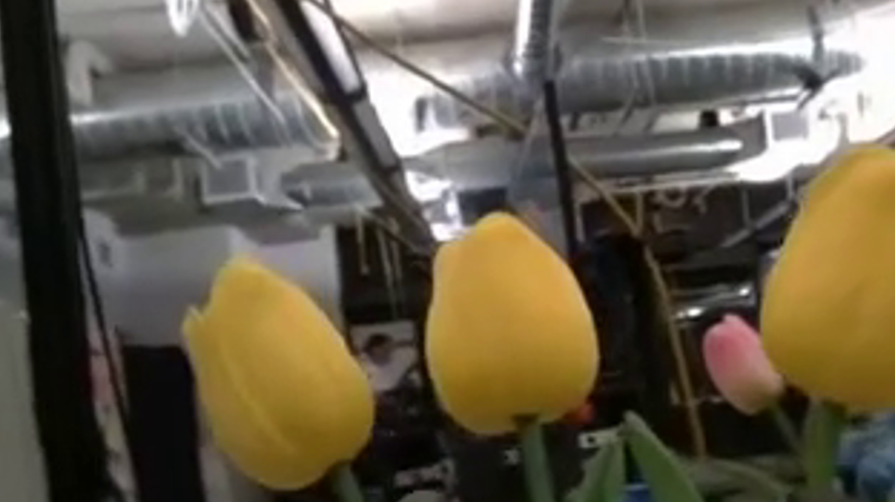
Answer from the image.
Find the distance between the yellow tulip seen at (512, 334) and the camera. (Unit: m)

0.190 meters.

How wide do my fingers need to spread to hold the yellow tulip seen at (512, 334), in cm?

3.5 centimeters.

